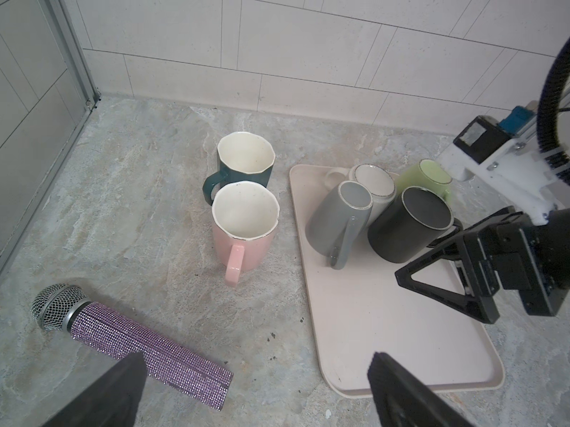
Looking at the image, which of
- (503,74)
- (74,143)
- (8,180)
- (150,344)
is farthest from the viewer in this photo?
(503,74)

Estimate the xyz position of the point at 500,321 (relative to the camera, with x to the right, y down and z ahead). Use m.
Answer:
(0.346, 0.166, 0.424)

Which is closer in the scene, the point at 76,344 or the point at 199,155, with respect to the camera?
the point at 76,344

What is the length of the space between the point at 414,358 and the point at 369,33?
1.944 feet

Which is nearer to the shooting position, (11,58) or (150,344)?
(150,344)

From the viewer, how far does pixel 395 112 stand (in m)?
0.717

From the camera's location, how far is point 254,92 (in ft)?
2.005

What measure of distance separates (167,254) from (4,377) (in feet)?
0.680

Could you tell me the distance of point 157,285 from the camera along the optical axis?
12.28 inches

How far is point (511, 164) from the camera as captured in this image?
0.711 feet

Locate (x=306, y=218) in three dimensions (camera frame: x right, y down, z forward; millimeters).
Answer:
(36, 11, 444)

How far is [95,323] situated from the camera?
231mm

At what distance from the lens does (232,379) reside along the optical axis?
0.248 metres

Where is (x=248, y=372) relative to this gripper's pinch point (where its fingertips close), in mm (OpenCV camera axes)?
(-34, 128, 192)

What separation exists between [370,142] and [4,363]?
0.743m

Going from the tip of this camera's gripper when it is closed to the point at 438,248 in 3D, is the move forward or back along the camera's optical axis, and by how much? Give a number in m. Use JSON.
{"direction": "forward", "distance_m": 0.132}

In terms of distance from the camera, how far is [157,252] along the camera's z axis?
337 mm

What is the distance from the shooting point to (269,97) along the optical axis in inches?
24.71

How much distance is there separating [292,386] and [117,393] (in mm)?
271

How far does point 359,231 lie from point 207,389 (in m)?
0.264

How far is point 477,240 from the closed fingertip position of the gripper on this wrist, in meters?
0.197

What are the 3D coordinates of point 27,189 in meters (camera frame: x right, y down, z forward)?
(-0.453, -0.041, 0.371)

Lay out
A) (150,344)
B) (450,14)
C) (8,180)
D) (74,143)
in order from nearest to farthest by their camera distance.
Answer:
(150,344) → (8,180) → (74,143) → (450,14)

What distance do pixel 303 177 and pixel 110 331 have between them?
400mm

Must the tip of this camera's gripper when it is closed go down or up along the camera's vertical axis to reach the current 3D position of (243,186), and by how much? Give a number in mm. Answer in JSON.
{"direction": "up", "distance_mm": 87}

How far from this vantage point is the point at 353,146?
61.9 centimetres

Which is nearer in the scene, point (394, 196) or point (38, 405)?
point (38, 405)
